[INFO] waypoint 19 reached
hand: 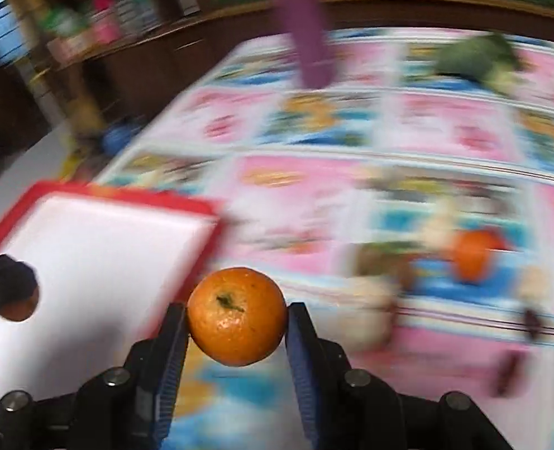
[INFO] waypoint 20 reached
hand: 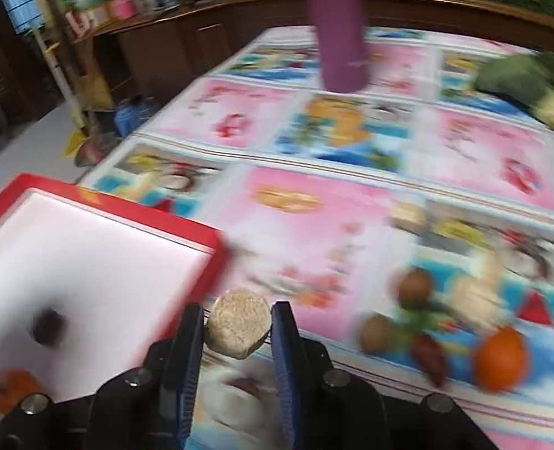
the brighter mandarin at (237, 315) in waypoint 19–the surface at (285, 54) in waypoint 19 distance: 538 mm
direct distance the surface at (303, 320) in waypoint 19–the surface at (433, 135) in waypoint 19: 279 mm
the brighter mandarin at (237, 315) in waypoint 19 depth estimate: 105 mm
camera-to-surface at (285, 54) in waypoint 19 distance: 537 mm
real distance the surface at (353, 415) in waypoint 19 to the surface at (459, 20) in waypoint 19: 1310 mm
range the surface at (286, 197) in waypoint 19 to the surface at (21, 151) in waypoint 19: 3943 mm
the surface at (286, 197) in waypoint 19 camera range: 290 mm
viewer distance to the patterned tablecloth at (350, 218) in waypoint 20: 240 mm
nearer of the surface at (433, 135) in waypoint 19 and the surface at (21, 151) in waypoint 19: The surface at (433, 135) in waypoint 19
